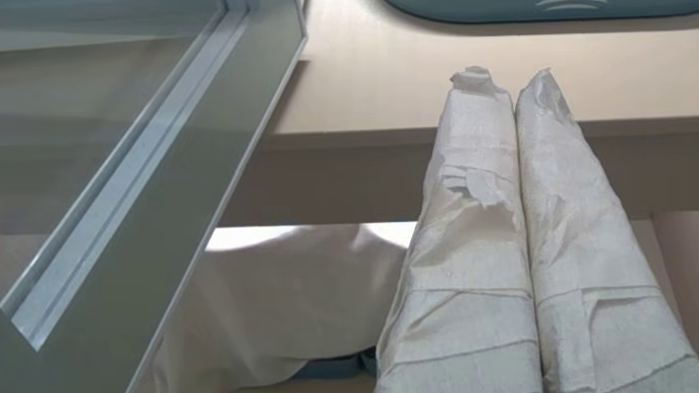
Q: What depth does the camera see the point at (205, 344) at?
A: 84.1 cm
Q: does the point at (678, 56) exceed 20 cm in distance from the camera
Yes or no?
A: yes
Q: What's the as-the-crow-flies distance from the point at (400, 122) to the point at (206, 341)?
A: 48.9 cm
